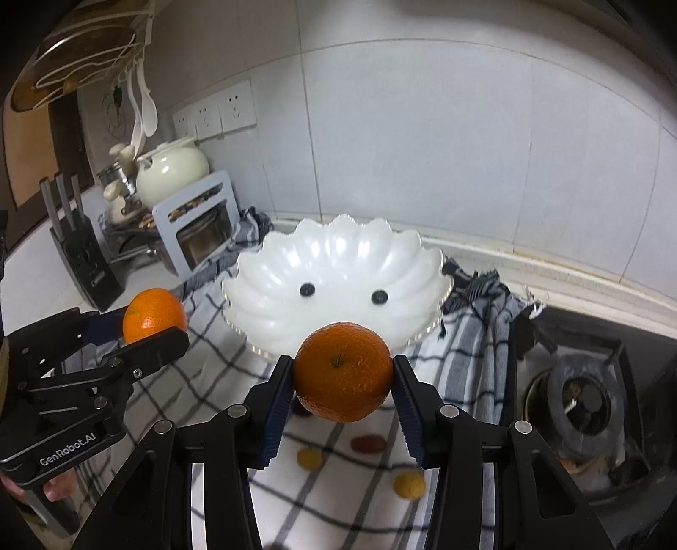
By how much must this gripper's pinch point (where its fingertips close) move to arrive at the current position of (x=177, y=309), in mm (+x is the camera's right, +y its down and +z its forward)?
(-97, -26, 1)

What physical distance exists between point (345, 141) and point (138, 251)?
49.3 cm

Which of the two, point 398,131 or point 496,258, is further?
point 496,258

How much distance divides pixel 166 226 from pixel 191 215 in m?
0.055

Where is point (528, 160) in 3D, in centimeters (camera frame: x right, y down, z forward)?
(25.8, -18.0, 25.9)

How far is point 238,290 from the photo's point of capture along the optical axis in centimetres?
32.3

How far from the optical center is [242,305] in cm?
31.5

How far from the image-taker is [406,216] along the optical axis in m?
0.402

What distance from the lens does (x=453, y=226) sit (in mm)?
379

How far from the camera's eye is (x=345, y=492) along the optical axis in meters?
0.179

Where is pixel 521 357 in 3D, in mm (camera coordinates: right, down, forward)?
(212, 79, 250)

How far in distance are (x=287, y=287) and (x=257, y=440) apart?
1.050 feet

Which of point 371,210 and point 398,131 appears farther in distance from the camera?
point 371,210

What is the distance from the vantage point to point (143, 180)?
1.128 feet

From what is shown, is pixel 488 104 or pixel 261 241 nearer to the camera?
pixel 488 104

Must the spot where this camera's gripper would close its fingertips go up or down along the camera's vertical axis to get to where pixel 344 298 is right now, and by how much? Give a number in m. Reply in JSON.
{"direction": "up", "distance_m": 0.026}

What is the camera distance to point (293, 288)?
1.246 ft

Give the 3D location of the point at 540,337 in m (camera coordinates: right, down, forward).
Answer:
(0.210, 0.049, 0.214)

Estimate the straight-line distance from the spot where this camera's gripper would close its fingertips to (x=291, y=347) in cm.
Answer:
18.3

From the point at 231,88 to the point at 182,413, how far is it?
0.525 metres

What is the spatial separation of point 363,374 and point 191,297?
1.279 ft

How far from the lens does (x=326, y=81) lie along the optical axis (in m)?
0.297

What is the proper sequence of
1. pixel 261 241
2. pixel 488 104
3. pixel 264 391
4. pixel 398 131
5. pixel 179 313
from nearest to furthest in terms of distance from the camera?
pixel 264 391 → pixel 179 313 → pixel 488 104 → pixel 398 131 → pixel 261 241

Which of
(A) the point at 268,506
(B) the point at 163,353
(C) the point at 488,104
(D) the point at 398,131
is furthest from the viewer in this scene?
(D) the point at 398,131

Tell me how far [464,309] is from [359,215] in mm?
236

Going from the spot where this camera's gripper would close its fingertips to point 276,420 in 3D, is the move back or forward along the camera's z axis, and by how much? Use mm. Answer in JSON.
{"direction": "back", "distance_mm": 48}

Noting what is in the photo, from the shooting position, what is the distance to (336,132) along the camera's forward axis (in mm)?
352
